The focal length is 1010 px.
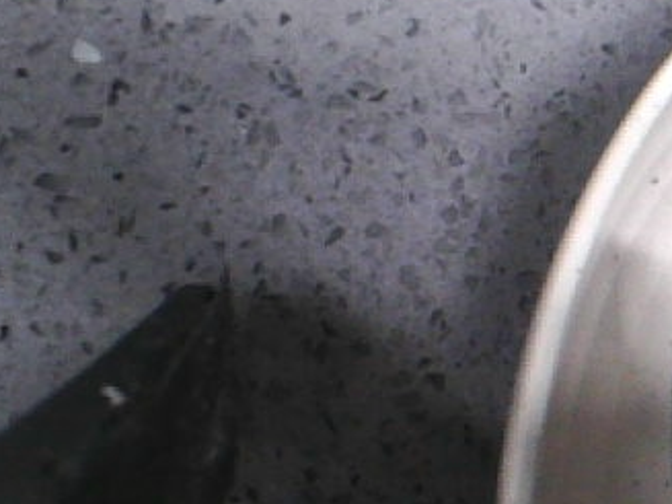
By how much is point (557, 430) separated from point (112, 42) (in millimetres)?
74

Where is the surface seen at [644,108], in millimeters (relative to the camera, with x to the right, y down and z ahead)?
(37, -17, 119)

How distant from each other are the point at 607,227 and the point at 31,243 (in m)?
0.070

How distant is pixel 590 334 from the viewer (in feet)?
0.464

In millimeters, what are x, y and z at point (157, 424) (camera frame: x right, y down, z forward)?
(-16, 15, 97)

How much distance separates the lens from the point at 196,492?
4.25 inches

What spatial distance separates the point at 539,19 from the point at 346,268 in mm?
47

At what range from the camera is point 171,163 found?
0.129m

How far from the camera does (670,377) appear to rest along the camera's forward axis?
5.78 inches

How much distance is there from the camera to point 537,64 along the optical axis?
5.67 inches

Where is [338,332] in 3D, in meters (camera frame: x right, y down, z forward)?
(0.000, 0.010, 0.135)

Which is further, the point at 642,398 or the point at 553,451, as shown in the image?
the point at 642,398

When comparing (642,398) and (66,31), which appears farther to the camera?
(642,398)

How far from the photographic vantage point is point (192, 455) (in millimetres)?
107

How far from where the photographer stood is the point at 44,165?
12.5cm

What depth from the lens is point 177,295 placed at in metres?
0.113

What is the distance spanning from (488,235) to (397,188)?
15 mm

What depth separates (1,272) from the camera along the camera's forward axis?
0.123 metres

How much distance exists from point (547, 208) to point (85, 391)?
75 mm
